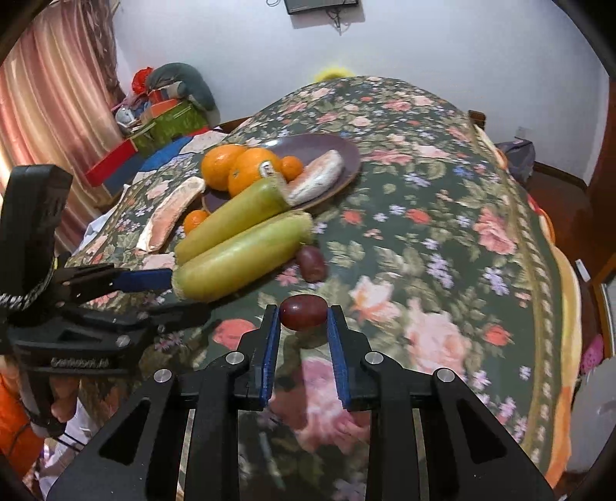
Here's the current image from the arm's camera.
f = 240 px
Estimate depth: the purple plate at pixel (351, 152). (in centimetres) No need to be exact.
It's 26 centimetres away.

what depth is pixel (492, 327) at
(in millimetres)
Its depth is about 127 millimetres.

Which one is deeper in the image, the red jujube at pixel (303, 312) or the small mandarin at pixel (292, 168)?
The small mandarin, I'd say.

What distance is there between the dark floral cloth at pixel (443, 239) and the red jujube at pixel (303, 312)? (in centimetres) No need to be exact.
About 14 centimetres apart.

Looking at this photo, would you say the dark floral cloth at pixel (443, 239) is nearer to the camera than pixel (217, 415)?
no

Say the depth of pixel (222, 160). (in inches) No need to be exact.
About 10 inches.

